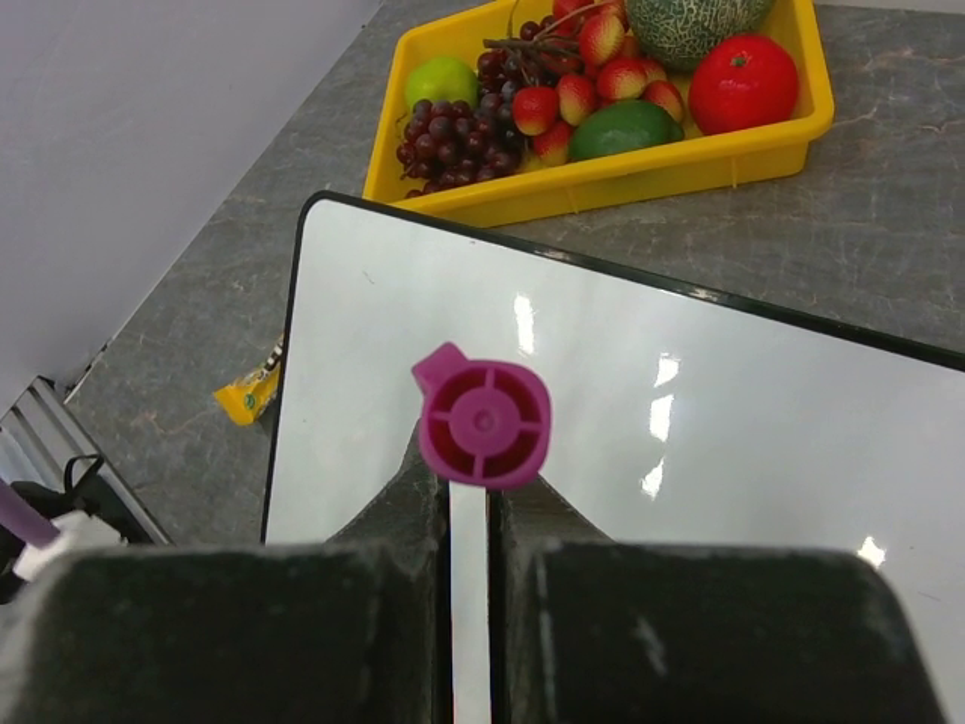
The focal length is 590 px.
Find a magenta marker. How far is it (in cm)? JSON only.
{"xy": [484, 426], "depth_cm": 7.9}
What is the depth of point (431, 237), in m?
0.310
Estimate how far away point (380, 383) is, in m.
0.339
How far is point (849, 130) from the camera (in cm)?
44.2
